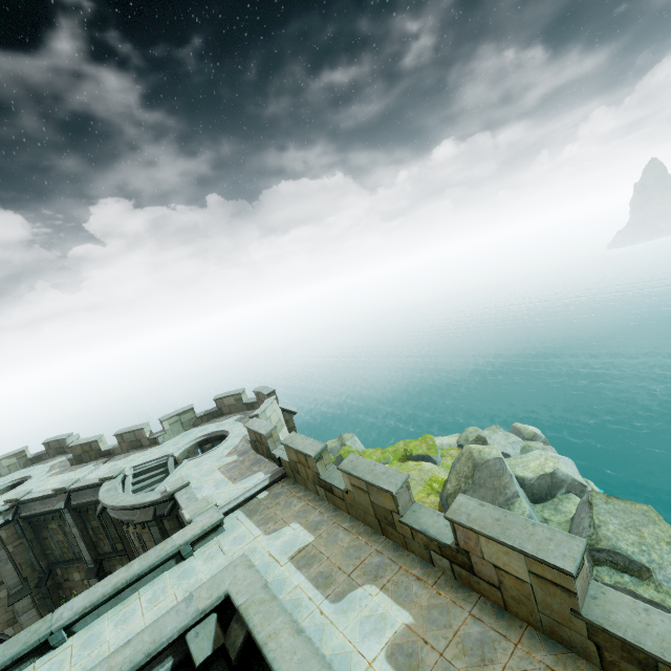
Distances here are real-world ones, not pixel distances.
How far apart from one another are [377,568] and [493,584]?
2.84 metres

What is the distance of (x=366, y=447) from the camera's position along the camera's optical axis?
6203 cm

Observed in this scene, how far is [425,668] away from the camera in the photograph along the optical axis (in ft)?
19.8

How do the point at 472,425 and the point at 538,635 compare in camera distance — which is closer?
the point at 538,635

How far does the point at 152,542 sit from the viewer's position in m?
15.4

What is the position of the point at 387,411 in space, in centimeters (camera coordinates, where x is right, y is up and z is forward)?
(1063, -1558, 6875)

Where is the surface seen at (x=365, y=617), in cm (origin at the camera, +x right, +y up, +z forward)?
(65, -609, 726)

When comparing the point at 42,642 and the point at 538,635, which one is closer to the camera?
the point at 538,635

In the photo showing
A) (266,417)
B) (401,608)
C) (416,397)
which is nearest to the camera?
(401,608)

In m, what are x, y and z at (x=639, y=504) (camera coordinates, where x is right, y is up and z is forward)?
(15.07, -8.41, 16.66)

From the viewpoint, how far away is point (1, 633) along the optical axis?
1889 centimetres

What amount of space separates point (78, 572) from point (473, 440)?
27953 mm

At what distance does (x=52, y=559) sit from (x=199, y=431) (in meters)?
10.9

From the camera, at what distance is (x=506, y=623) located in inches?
250

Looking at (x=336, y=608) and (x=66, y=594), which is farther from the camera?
(x=66, y=594)

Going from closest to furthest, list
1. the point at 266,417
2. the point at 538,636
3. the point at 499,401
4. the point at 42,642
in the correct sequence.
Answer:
the point at 538,636 → the point at 42,642 → the point at 266,417 → the point at 499,401

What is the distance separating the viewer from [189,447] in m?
20.6

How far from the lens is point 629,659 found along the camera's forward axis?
491 centimetres

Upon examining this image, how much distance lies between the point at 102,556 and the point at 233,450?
1084cm

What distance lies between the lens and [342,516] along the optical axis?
10602 millimetres

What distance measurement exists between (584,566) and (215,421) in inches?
859

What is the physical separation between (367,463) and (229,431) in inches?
522

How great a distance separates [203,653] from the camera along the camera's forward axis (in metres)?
7.61
